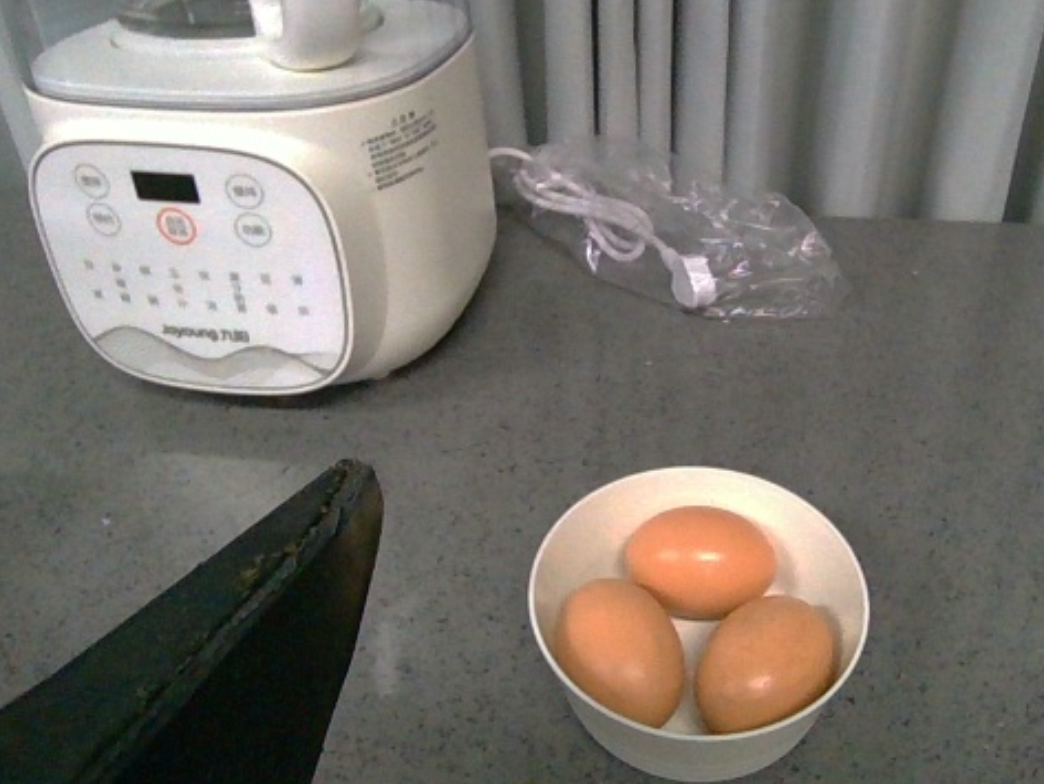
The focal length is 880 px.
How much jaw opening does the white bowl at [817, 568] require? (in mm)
About 118 millimeters
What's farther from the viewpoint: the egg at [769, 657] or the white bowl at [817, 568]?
The white bowl
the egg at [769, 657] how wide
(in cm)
About 4.9 centimeters
